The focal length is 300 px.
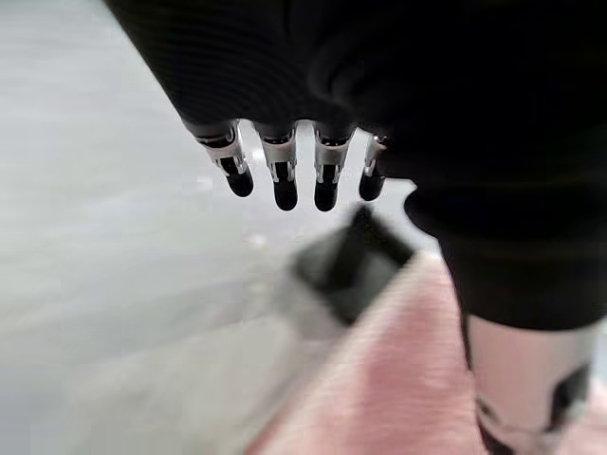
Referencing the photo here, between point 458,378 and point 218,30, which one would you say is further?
point 458,378

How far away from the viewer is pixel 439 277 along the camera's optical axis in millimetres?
297

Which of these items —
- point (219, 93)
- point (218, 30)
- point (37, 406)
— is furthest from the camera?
point (37, 406)

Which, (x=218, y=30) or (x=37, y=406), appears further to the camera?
(x=37, y=406)

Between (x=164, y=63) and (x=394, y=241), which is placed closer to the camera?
(x=164, y=63)

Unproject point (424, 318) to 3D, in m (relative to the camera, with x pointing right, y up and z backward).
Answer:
(0.101, -0.065, -0.264)

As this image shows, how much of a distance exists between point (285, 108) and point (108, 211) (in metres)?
0.256

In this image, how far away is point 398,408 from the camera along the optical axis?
21.9cm

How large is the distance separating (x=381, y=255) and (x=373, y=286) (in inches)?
1.58

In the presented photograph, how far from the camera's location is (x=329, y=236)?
0.306 metres

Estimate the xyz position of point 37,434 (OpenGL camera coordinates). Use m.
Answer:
(-0.168, -0.117, -0.180)

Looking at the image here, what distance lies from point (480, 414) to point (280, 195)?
5.81 inches

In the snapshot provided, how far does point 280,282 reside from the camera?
26.6 cm

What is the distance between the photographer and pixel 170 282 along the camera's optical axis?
249 millimetres

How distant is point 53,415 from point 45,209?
0.175 m

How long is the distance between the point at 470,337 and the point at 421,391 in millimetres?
159

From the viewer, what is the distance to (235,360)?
224mm

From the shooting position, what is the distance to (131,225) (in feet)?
0.889

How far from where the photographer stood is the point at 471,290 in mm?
73

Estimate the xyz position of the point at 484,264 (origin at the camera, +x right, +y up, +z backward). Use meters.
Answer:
(0.037, -0.004, -0.063)

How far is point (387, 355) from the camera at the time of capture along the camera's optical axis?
23.9 cm

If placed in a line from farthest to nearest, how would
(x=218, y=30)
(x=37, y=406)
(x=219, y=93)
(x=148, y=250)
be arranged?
1. (x=148, y=250)
2. (x=37, y=406)
3. (x=219, y=93)
4. (x=218, y=30)

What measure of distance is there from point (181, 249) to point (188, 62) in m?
0.220
